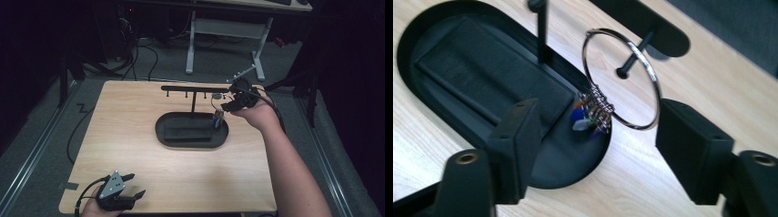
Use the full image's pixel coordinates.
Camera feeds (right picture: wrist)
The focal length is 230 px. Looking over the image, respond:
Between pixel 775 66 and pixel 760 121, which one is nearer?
pixel 760 121

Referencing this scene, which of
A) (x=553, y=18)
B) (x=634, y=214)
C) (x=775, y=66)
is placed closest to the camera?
(x=634, y=214)

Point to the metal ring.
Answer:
(621,78)

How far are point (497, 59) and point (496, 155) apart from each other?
0.920ft

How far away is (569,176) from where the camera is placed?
29.4cm

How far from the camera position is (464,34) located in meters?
0.321

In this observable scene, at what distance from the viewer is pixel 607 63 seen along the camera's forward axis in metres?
0.349

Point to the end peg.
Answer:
(634, 60)

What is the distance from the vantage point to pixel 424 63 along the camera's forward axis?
0.290 meters

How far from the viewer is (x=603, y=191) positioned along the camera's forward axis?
297 mm

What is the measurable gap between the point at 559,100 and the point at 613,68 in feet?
0.317

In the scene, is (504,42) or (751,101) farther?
(751,101)

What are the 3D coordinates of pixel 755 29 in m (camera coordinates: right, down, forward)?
(0.904, -0.424, 1.239)

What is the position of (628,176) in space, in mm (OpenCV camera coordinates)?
(56, 90, 308)

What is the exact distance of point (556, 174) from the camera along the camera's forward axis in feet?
0.958

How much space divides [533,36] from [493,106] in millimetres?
112

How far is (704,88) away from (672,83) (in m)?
0.054

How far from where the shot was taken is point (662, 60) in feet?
1.202

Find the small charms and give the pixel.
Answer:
(593, 116)

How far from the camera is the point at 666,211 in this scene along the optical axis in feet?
0.997
